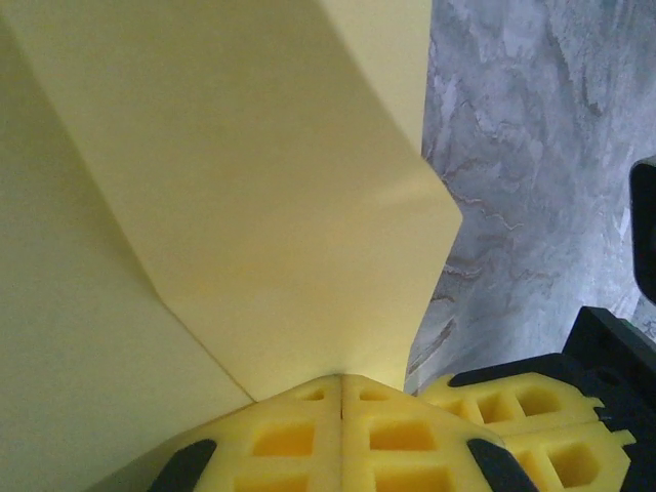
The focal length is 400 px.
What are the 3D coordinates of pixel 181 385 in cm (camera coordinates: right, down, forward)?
(-2.4, 2.2, 6.3)

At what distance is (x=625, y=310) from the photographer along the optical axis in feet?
1.384

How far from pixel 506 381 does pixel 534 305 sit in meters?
0.082

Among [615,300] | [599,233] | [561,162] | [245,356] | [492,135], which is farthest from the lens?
[615,300]

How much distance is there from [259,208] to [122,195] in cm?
2.0

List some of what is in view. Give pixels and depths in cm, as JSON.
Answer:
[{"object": "yellow paper", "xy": [257, 205], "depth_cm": 6.1}]

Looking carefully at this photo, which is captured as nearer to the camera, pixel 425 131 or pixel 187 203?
pixel 187 203

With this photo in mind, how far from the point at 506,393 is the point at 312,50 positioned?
4.05 inches

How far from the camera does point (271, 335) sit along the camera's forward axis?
72 millimetres

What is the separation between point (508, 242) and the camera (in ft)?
0.465

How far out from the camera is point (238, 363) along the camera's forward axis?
6.9cm

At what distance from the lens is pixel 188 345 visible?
0.200 ft

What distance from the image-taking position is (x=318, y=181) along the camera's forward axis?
69mm

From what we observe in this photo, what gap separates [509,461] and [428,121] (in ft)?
0.220

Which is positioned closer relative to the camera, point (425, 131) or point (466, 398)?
point (425, 131)

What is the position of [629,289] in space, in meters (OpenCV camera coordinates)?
(0.295, 0.043, 0.395)

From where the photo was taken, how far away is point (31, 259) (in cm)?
4.4

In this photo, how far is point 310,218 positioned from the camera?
70 mm
